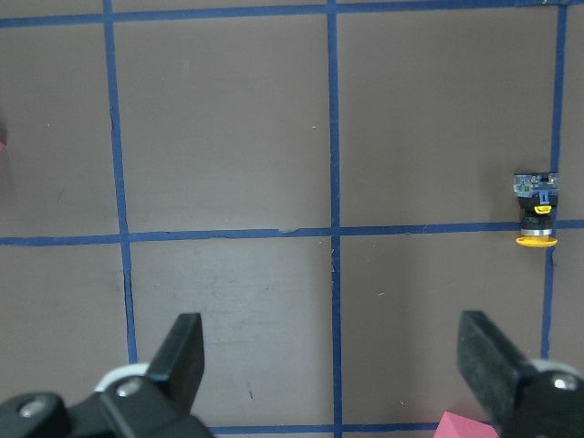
Along the camera's viewing axis, the point at (334,22) is forty-five centimetres out.
The actual distance between the point at (5,160) and the point at (334,22) is close to thirty-nine centimetres.
The point at (192,42) has a depth from the camera of forty-five centimetres.
The picture puts the point at (265,276) at a depth of forty-eight centimetres.
The distance from the camera to the point at (217,269) is forty-eight centimetres.
